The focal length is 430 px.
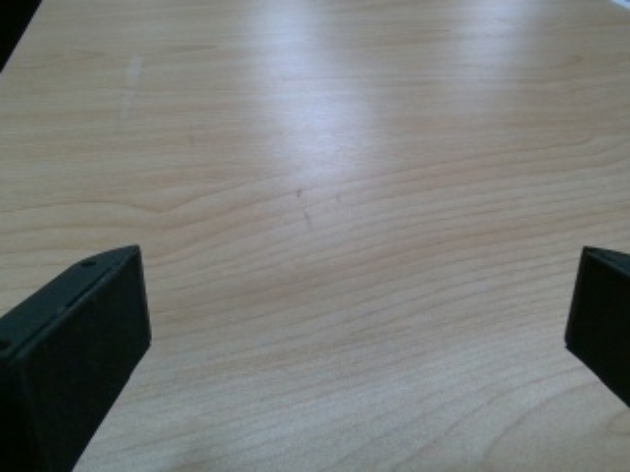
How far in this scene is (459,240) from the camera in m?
0.170

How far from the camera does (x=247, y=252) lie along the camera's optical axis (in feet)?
0.532

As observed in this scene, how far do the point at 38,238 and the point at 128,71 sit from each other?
139 mm

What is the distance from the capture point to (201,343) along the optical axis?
0.135 meters

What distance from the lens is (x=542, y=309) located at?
0.486ft

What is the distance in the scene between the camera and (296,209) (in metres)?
0.179

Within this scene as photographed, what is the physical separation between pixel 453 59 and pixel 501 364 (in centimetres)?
22.6

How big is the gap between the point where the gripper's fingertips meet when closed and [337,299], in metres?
0.038

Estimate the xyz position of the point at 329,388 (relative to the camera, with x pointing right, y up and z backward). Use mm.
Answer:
(4, -45, -126)

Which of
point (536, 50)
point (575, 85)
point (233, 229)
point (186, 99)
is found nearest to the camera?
point (233, 229)

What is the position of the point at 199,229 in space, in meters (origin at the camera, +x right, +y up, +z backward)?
(-0.046, 0.003, -0.170)

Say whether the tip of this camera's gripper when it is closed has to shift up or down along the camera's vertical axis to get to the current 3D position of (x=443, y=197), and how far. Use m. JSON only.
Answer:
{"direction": "up", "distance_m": 0.024}

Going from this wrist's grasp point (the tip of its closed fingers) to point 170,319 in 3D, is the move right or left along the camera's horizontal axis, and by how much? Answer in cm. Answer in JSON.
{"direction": "left", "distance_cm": 5.8}

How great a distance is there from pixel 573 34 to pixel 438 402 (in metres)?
0.337

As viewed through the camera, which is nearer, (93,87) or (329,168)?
(329,168)

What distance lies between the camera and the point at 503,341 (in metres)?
0.139

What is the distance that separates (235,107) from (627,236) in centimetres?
19.7

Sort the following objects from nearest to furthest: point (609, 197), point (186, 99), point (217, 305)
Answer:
point (217, 305), point (609, 197), point (186, 99)

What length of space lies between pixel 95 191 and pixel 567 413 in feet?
0.628

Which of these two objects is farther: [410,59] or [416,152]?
[410,59]

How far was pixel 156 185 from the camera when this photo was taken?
0.613 ft

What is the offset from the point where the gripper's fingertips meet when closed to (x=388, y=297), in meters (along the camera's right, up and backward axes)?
(0.015, -0.014, -0.036)

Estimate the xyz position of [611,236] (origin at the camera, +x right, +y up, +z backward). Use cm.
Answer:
(12.3, 0.0, -17.5)

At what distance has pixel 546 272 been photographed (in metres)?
0.160

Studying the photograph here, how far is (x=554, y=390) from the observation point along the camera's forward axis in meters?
0.128

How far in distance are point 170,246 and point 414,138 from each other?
13.2 centimetres
